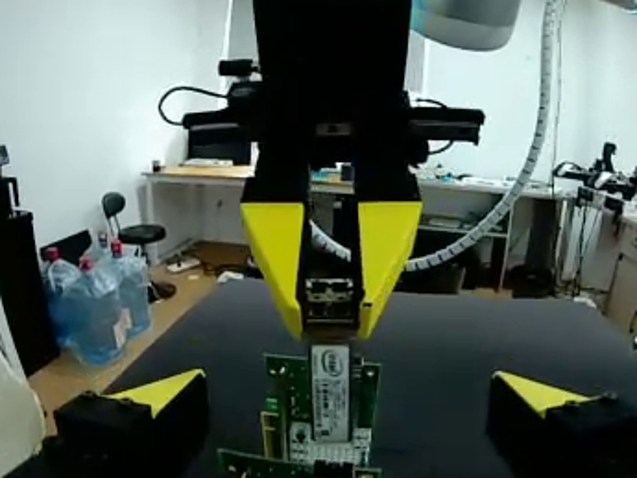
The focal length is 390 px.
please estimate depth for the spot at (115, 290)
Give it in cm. around 161.6 centimetres
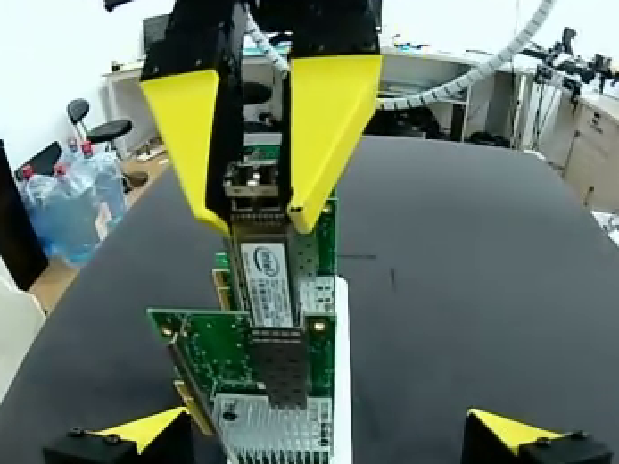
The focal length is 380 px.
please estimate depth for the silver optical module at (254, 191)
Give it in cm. around 8.2 centimetres
